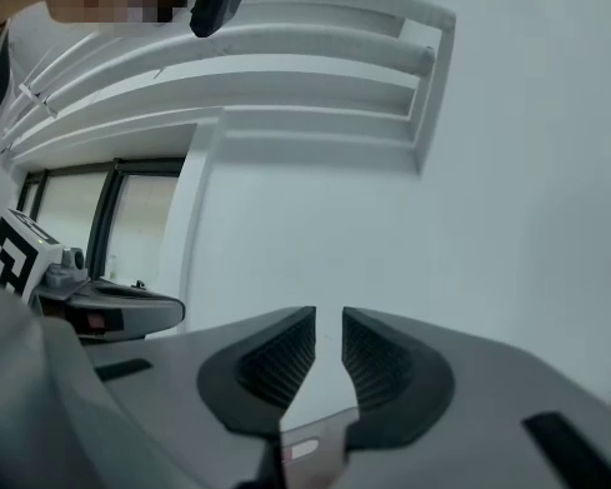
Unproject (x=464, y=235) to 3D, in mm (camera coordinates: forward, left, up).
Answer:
(456, -476, 12)

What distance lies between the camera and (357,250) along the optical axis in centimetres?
66.2

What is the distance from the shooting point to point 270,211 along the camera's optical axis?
68.9 cm

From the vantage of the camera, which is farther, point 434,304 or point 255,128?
point 255,128

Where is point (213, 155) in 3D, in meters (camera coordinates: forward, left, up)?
(0.713, 0.403, 0.364)

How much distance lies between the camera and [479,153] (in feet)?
1.17

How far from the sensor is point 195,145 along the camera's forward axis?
2.227ft

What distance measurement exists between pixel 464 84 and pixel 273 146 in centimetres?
74.9

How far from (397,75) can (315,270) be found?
96.9cm

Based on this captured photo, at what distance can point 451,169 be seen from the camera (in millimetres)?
484

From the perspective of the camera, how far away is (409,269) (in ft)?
2.12

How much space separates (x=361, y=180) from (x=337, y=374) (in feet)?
2.39

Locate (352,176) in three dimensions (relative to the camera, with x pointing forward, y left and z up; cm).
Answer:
(69.9, -18.8, 26.7)

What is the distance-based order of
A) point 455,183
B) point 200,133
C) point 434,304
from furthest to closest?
point 200,133, point 434,304, point 455,183

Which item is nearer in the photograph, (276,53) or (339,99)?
(276,53)

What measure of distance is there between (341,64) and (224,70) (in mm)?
548

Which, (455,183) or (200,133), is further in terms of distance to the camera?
(200,133)

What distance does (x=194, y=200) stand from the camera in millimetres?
654

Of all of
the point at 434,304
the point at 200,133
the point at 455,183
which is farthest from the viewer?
the point at 200,133

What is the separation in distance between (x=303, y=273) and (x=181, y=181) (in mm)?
589

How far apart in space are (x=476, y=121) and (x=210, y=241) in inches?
38.09

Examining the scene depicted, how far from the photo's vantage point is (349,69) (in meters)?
0.61

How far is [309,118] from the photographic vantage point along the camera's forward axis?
0.74 metres
